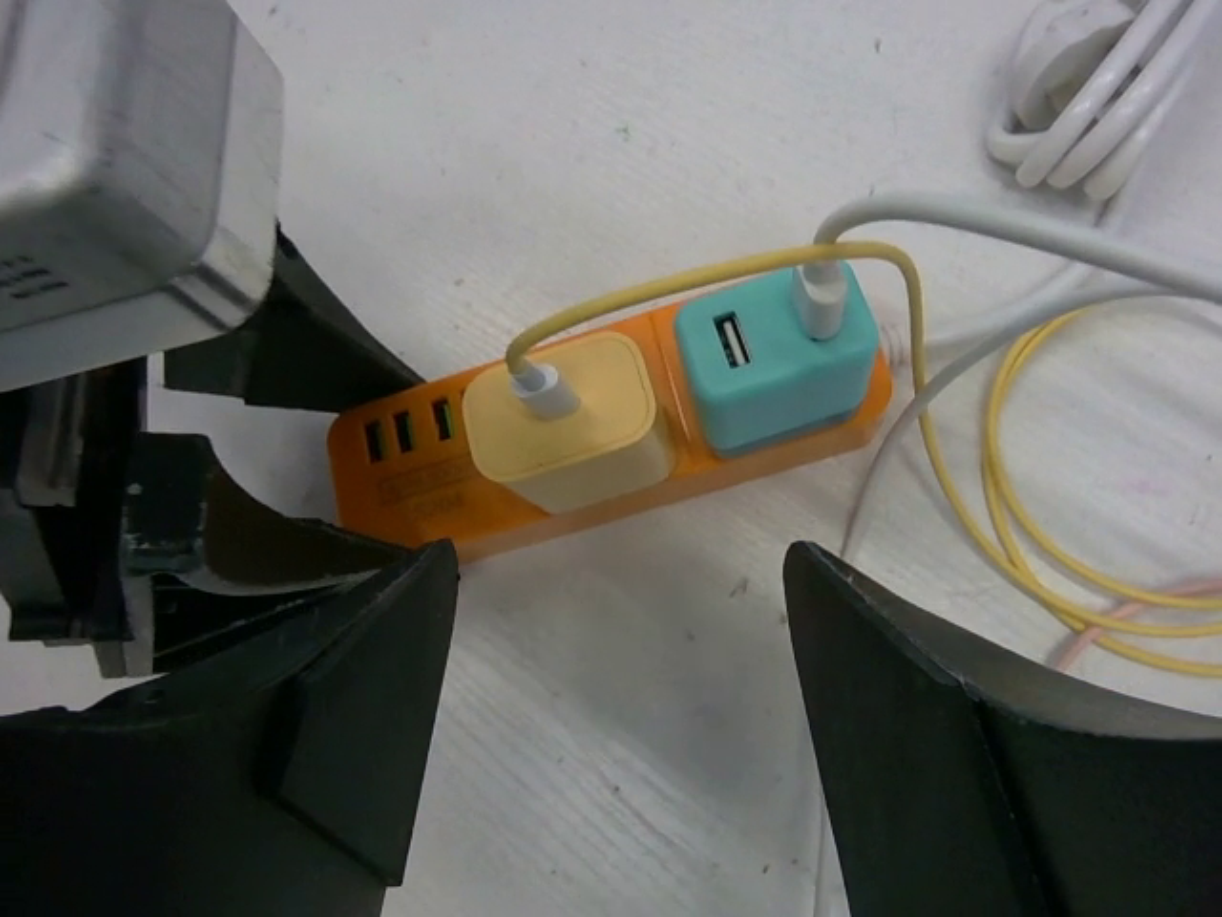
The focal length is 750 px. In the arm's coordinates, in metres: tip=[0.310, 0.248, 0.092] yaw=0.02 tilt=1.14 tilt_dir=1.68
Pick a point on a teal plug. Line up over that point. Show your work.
Teal plug: pixel (766, 383)
Spot straight below the gripper: (669, 596)
Offset right in the image ≈ 0.031 m
Offset up in the image ≈ 0.039 m
Image right, in the arm's axes = (cos(yaw), sin(yaw)) = (cos(0.02), sin(0.02)) = (1.000, 0.020)
Image up, in the arm's axes = (-sin(yaw), cos(yaw)) = (-0.020, 1.000)
Move = offset right · image right + offset up · image up = 0.031 · (1.000, 0.020) + 0.039 · (-0.020, 1.000) = (0.030, 0.040) m
New position = tip + move = (0.310, 0.248) + (0.030, 0.040) = (0.340, 0.288) m
Length of the move = √(0.030² + 0.040²) = 0.050 m
Lined up before moving (within 0.02 m)? 0.050 ≥ 0.02, so no
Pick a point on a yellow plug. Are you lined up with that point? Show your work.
Yellow plug: pixel (608, 449)
Spot straight below the gripper: (669, 596)
Offset right in the image ≈ -0.004 m
Offset up in the image ≈ 0.024 m
Image right, in the arm's axes = (cos(yaw), sin(yaw)) = (cos(0.02), sin(0.02)) = (1.000, 0.020)
Image up, in the arm's axes = (-sin(yaw), cos(yaw)) = (-0.020, 1.000)
Move = offset right · image right + offset up · image up = -0.004 · (1.000, 0.020) + 0.024 · (-0.020, 1.000) = (-0.004, 0.024) m
New position = tip + move = (0.310, 0.248) + (-0.004, 0.024) = (0.306, 0.272) m
Length of the move = √((-0.004)² + 0.024²) = 0.024 m
Lined up (within 0.02 m)? 0.024 ≥ 0.02, so no
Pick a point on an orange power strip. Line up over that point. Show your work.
Orange power strip: pixel (409, 486)
Spot straight below the gripper: (669, 596)
Offset right in the image ≈ -0.069 m
Offset up in the image ≈ 0.028 m
Image right, in the arm's axes = (cos(yaw), sin(yaw)) = (cos(0.02), sin(0.02)) = (1.000, 0.020)
Image up, in the arm's axes = (-sin(yaw), cos(yaw)) = (-0.020, 1.000)
Move = offset right · image right + offset up · image up = -0.069 · (1.000, 0.020) + 0.028 · (-0.020, 1.000) = (-0.070, 0.027) m
New position = tip + move = (0.310, 0.248) + (-0.070, 0.027) = (0.240, 0.275) m
Length of the move = √((-0.070)² + 0.027²) = 0.075 m
Lined up before moving (within 0.02 m)? 0.075 ≥ 0.02, so no
